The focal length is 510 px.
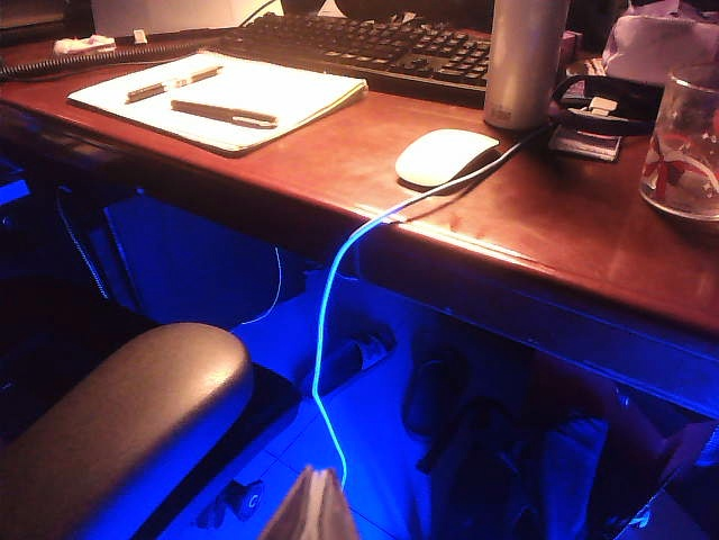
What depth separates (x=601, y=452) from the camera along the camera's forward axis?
815mm

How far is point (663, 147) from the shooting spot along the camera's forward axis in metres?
0.368

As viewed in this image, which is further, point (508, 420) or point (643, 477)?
point (508, 420)

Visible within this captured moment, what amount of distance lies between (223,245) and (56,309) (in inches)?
23.03

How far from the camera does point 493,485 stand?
0.756 meters

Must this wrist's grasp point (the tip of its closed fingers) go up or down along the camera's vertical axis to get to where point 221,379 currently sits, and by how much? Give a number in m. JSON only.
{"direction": "down", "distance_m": 0.035}

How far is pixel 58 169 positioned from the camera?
0.654 m

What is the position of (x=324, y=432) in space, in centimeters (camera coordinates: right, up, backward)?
(-10.4, -37.3, -118.3)

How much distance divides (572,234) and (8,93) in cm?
70.5

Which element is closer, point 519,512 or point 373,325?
point 519,512

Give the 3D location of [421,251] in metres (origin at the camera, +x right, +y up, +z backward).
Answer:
(0.038, 0.014, -0.371)

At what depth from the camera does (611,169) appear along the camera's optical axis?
0.443 metres

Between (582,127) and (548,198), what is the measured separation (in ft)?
0.459

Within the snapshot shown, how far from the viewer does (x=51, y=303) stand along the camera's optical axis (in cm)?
75.9

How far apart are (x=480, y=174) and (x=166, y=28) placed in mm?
711

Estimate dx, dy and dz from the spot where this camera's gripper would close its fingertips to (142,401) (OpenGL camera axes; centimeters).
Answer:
(-13.3, -4.4, -22.7)

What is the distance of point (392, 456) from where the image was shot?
1131 millimetres

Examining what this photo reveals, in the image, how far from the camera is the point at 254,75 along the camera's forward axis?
66.6cm

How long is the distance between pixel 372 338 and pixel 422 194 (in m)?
0.986

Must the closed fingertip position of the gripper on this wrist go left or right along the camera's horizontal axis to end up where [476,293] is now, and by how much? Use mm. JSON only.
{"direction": "right", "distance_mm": 85}

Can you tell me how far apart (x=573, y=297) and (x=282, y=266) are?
48.79 inches

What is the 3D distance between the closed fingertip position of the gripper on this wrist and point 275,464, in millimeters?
1117

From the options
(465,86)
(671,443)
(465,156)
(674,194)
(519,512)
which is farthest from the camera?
(671,443)

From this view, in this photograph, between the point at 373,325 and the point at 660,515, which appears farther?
the point at 373,325

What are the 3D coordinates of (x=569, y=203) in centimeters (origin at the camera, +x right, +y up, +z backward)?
(15.5, 5.3, -39.7)

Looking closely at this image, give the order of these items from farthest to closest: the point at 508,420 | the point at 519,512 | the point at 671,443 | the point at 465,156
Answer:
the point at 508,420, the point at 671,443, the point at 519,512, the point at 465,156

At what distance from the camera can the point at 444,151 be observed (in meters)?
0.452
